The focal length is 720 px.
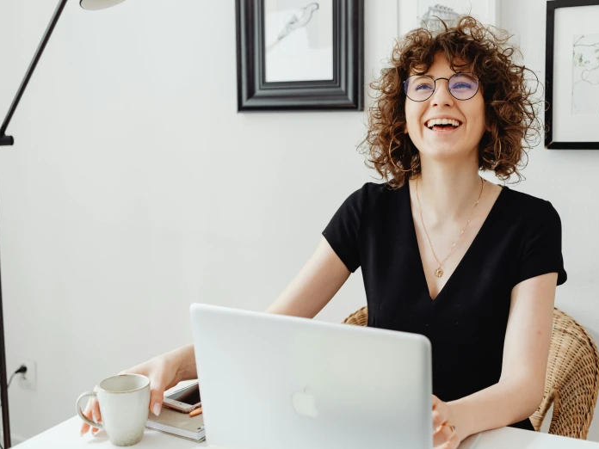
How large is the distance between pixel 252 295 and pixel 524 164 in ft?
2.88

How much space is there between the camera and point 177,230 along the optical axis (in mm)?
2271

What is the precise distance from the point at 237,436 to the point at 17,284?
6.20 feet

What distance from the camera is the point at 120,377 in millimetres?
1130

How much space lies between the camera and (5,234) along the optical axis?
261cm

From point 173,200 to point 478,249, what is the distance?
1.12 metres

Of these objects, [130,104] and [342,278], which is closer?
[342,278]

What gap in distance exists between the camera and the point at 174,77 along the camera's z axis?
220 centimetres

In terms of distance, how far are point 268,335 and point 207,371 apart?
0.13 metres

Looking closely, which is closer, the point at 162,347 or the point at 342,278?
the point at 342,278

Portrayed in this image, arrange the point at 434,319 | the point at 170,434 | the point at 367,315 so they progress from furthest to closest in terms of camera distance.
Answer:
the point at 367,315 > the point at 434,319 > the point at 170,434

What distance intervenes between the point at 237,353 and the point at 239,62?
1297 millimetres

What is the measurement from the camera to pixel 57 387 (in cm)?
257

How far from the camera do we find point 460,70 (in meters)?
1.47

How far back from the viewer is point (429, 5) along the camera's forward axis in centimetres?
180

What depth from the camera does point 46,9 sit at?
93.8 inches

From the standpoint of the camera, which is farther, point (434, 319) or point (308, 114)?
point (308, 114)

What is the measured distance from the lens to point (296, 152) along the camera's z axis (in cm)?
204

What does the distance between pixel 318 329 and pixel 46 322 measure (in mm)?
1966

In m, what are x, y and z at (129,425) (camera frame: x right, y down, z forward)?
(-0.25, 0.30, 1.07)

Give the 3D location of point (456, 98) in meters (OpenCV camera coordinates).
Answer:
(0.32, -0.26, 1.46)

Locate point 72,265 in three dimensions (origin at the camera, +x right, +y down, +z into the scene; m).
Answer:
(-0.78, 0.14, 2.49)

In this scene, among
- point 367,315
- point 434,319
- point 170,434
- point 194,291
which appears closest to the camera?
point 170,434
